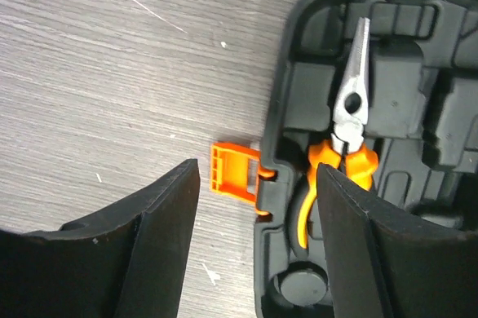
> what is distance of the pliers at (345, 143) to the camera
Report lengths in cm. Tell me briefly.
The distance from the camera to the pliers at (345, 143) is 18.3cm.
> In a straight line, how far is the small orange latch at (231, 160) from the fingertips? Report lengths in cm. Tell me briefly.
The small orange latch at (231, 160) lies roughly 7.6cm from the fingertips.
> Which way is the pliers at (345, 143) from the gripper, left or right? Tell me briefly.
Compared with the jaws, the pliers at (345, 143) is off to the right.
